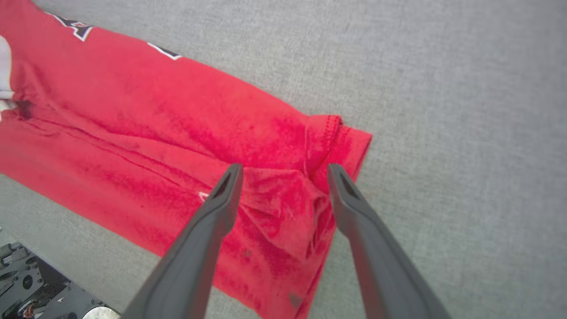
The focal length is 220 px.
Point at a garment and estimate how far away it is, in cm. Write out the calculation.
Pixel: (130, 125)
Opposite edges: (123, 236), (191, 59)
Size in pixels = sqrt((191 - 123)^2 + (236 - 59)^2) = 190 px
Actual size ≈ 13.9 cm
Distance = focal length * actual size / size in pixels = 220 * 13.9 / 190 = 16.1 cm
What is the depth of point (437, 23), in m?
0.156
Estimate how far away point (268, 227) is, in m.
0.133
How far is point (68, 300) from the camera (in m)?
0.337
